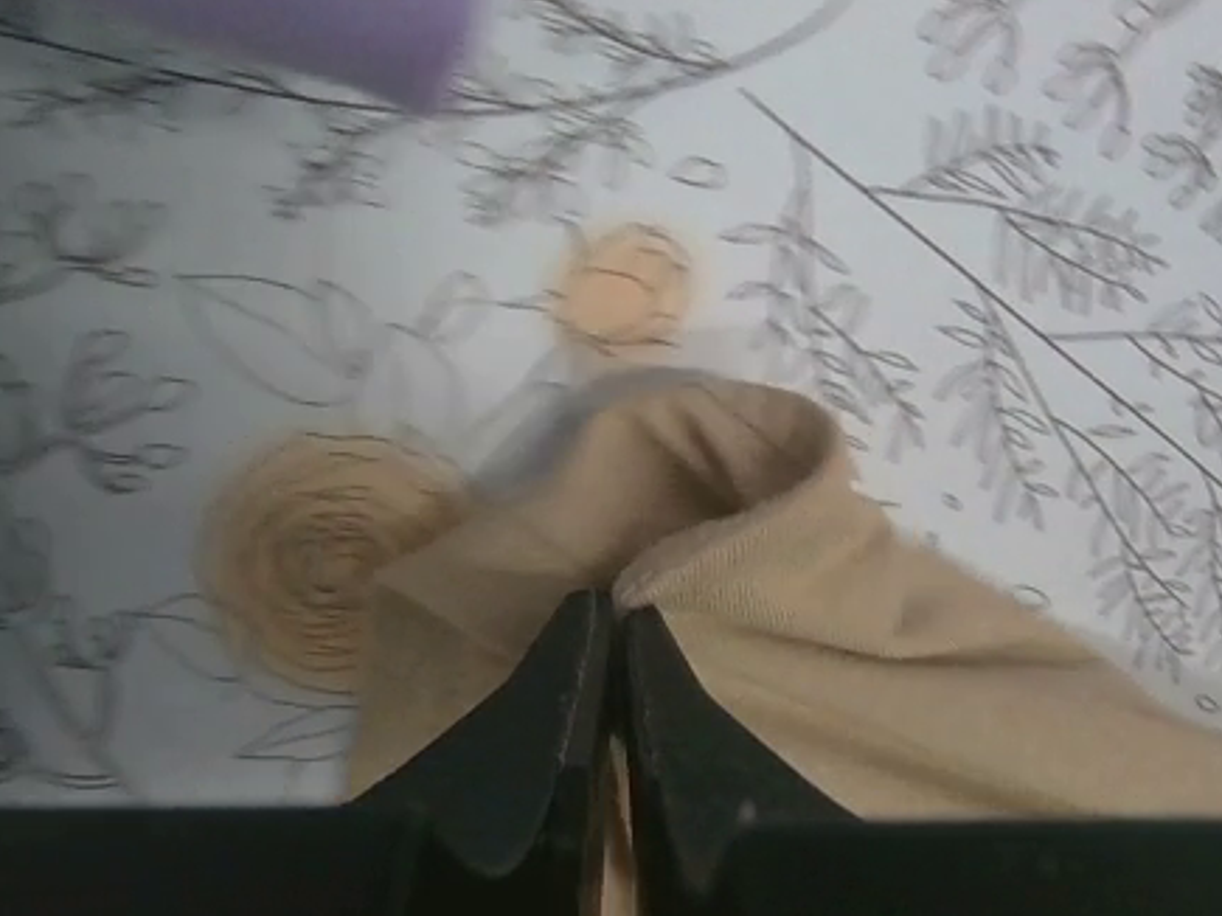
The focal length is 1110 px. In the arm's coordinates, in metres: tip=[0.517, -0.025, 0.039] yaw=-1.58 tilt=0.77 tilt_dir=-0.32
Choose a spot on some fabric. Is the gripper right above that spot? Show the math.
Fabric: at (920, 698)
Spot straight below the gripper: (579, 592)
Gap right in the picture ≈ 0.054 m
Gap up in the picture ≈ -0.020 m
Picture right, in the arm's axes = (cos(yaw), sin(yaw)) = (cos(-1.58), sin(-1.58)) = (-0.009, -1.000)
Picture up, in the arm's axes = (-sin(yaw), cos(yaw)) = (1.000, -0.009)
Move = gap right × picture right + gap up × picture up = 0.054 × (-0.009, -1.000) + (-0.020) × (1.000, -0.009) = (-0.020, -0.054) m
Goal = tip + move = (0.517, -0.025) + (-0.020, -0.054) = (0.497, -0.079) m
Distance to move = √((-0.020)² + (-0.054)²) = 0.058 m
Lined up (within 0.02 m)? 0.058 ≥ 0.02, so no
